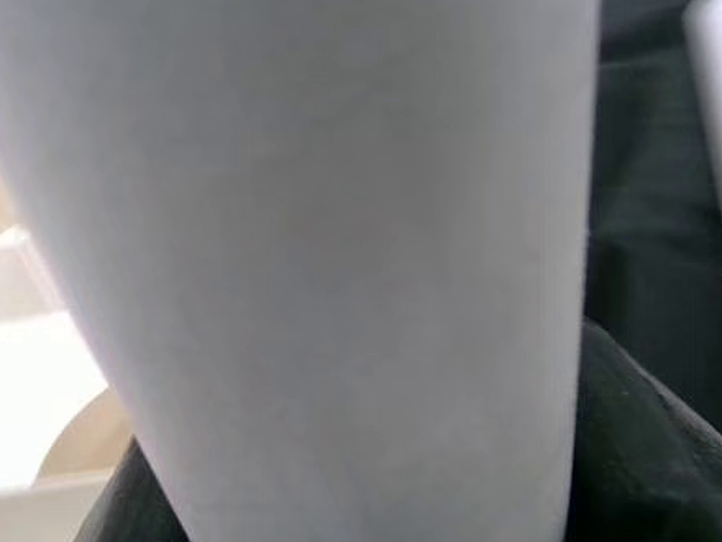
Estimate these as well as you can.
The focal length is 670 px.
<question>Distance of point <117, 486> from the lens?</question>
<answer>Its depth is about 2.5 inches.</answer>
<question>camera to point <204, 509> distance pls</question>
<answer>The depth is 2.1 inches.</answer>
<question>Please report the distance between the lens and point <99, 505>.</question>
<answer>It's roughly 2.5 inches from the lens.</answer>
<question>How far does point <179, 465> lie from the point of view of this shot?</question>
<answer>Close to 2.0 inches.</answer>
<question>Depth of point <66, 74> from the viewer?</question>
<answer>Estimated at 1.6 inches.</answer>
